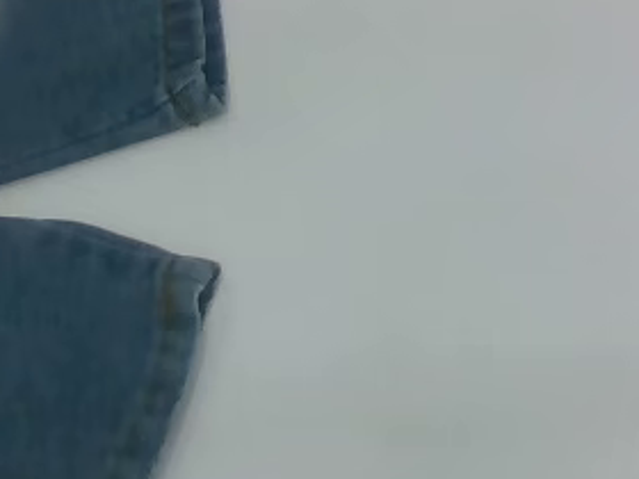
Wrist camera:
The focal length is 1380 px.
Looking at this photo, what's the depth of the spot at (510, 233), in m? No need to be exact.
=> I'd estimate 0.51 m.
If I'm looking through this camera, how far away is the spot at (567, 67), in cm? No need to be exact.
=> Approximately 56 cm.
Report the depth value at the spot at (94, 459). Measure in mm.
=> I'd say 461 mm.
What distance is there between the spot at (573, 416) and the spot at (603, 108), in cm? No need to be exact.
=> Looks like 14 cm.
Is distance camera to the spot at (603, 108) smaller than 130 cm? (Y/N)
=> Y
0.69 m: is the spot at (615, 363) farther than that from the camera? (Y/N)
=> N
